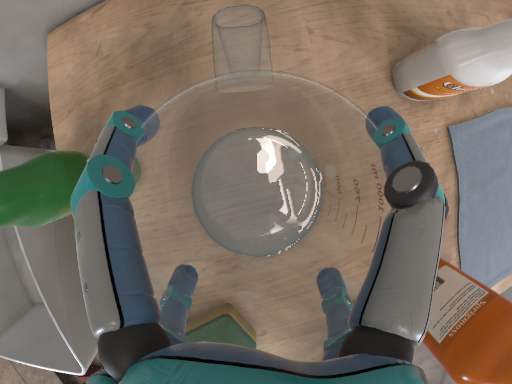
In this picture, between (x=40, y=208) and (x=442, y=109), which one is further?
(x=442, y=109)

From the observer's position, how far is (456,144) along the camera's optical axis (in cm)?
26.8

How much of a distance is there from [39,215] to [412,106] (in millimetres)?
388

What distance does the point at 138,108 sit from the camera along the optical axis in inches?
3.52

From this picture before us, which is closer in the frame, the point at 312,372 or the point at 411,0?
the point at 312,372

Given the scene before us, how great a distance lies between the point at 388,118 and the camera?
84 mm

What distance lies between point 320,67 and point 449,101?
0.189 meters

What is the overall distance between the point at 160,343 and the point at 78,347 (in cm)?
54.2

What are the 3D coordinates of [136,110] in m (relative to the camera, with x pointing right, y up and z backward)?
(-0.045, 0.031, -0.087)

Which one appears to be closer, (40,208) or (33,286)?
(40,208)

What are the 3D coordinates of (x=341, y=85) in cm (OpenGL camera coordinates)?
(9.7, 12.0, -26.5)

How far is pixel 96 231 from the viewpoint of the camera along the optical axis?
4.8 cm

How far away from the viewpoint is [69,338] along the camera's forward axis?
351 millimetres

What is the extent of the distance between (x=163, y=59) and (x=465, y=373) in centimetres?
45.3

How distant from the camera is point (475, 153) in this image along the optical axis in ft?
0.890

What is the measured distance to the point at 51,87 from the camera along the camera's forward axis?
26.0 cm

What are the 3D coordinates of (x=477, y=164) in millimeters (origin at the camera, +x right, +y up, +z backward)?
(317, 39, -273)

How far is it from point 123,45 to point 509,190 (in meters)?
0.607

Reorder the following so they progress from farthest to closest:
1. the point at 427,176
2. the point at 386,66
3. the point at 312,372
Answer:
the point at 386,66
the point at 427,176
the point at 312,372

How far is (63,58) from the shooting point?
0.254 meters

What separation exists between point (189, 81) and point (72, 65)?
178 mm

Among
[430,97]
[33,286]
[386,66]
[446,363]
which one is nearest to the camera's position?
[446,363]

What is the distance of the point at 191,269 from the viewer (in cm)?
14.4
